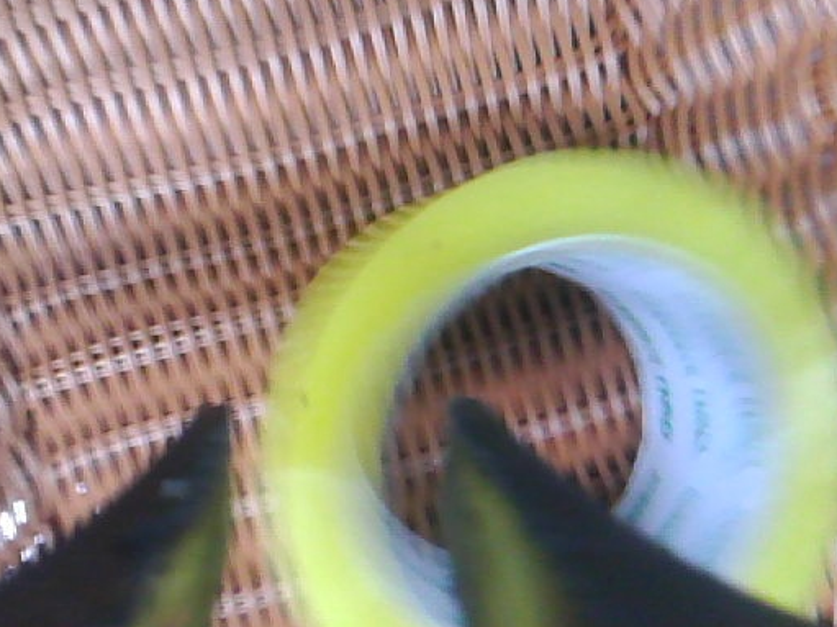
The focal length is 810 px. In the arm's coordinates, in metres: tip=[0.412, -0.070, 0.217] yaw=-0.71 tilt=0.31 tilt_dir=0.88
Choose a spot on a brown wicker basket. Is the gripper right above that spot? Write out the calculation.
Brown wicker basket: at (100, 130)
Going straight down, the gripper lands at: (327, 441)
Offset right in the image ≈ -0.057 m
Offset up in the image ≈ 0.062 m
Image right, in the arm's axes = (cos(yaw), sin(yaw)) = (cos(-0.71), sin(-0.71)) = (0.758, -0.652)
Image up, in the arm's axes = (-sin(yaw), cos(yaw)) = (0.652, 0.758)
Move = offset right × image right + offset up × image up = -0.057 × (0.758, -0.652) + 0.062 × (0.652, 0.758) = (-0.003, 0.084) m
Goal = tip + move = (0.412, -0.070) + (-0.003, 0.084) = (0.409, 0.014) m
Length of the move = √((-0.003)² + 0.084²) = 0.084 m
Lined up (within 0.02 m)? 0.084 ≥ 0.02, so no
